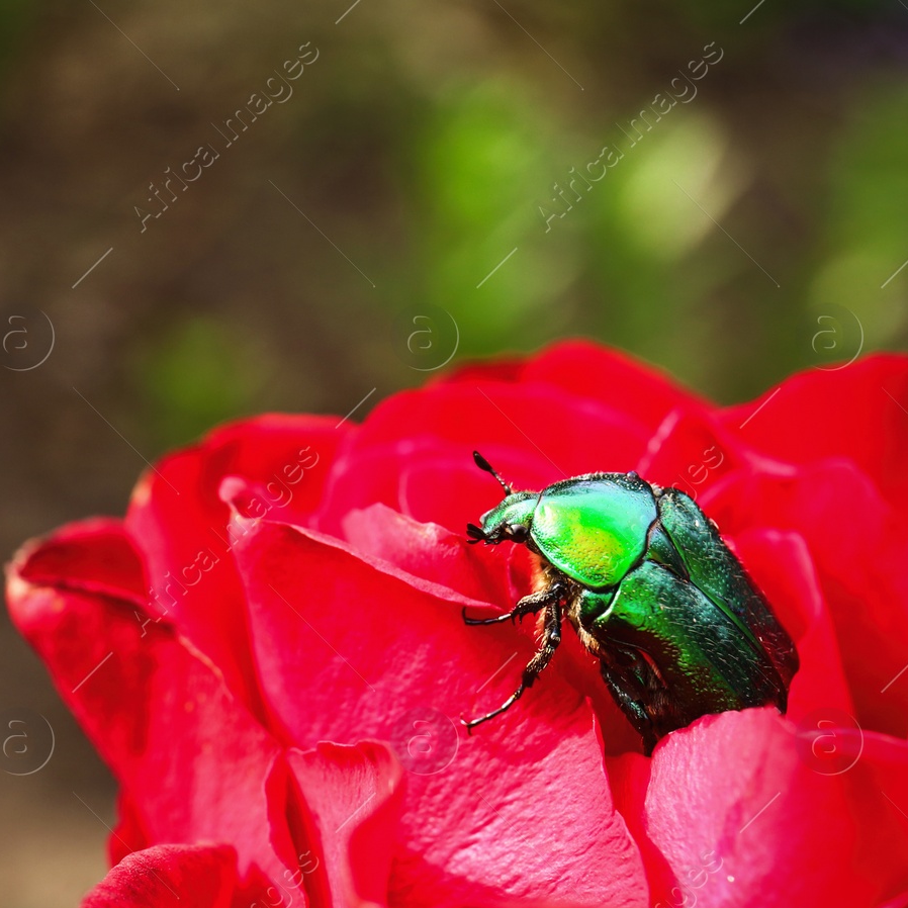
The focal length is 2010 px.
Operator: What distance separates the green beetle at <642, 601> from the camera, in centimeters? Reply in plain English.
Robot: 10 cm.
